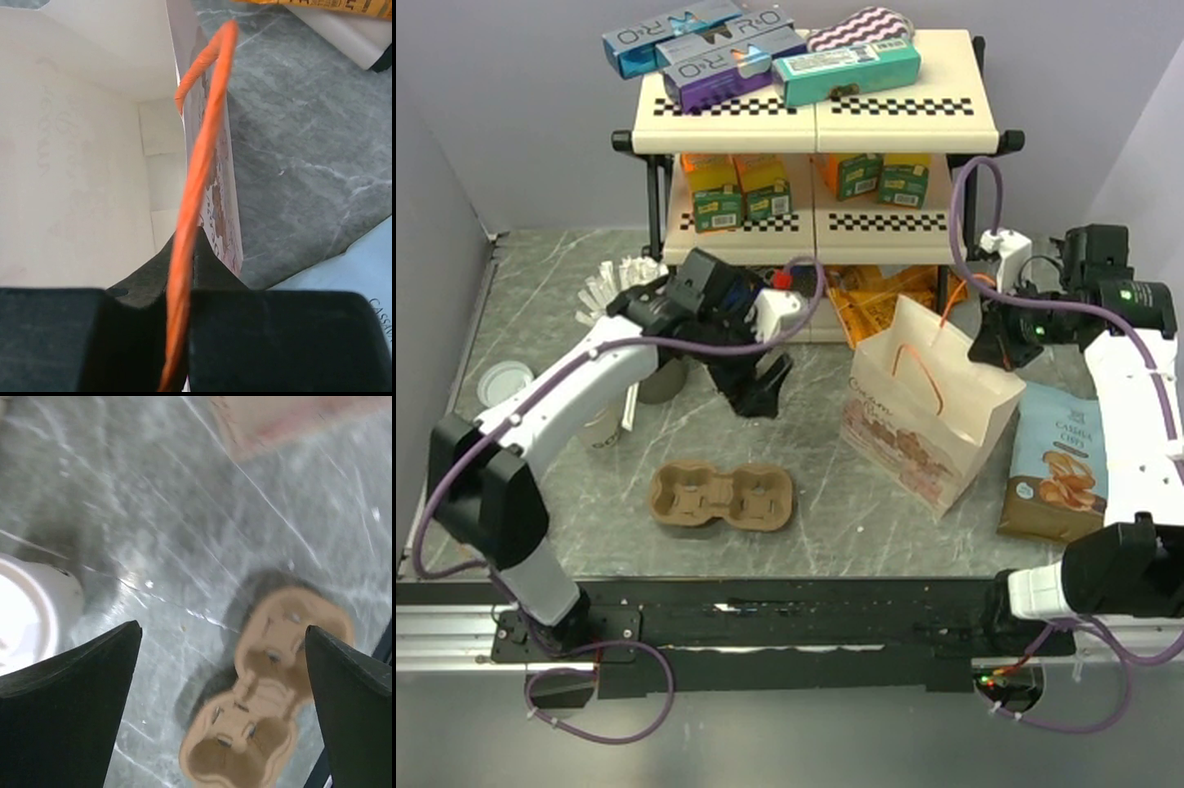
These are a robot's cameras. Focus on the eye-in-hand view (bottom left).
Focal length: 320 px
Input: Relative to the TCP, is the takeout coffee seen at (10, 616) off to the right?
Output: Nope
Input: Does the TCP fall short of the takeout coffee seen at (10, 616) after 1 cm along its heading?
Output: Yep
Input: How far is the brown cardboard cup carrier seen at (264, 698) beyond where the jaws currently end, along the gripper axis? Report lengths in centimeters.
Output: 3.4 cm
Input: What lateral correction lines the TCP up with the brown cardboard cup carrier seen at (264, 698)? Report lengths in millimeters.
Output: Right by 34 mm
